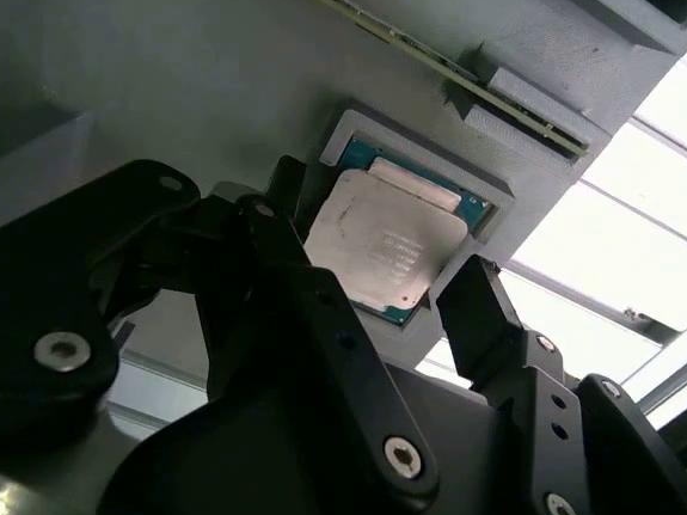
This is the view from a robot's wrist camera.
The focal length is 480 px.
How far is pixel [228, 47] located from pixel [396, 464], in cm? The real-world distance between pixel [228, 47] and pixel [396, 464] is approximately 11.7 cm.
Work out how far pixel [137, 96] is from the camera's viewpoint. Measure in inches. Pixel [137, 96] is at a depth of 5.5 in.
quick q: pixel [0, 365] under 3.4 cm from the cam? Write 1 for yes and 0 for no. 0
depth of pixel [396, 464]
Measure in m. From where the picture was taken, pixel [396, 464] is about 0.062 m away.
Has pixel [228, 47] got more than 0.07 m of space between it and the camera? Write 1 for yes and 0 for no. 1
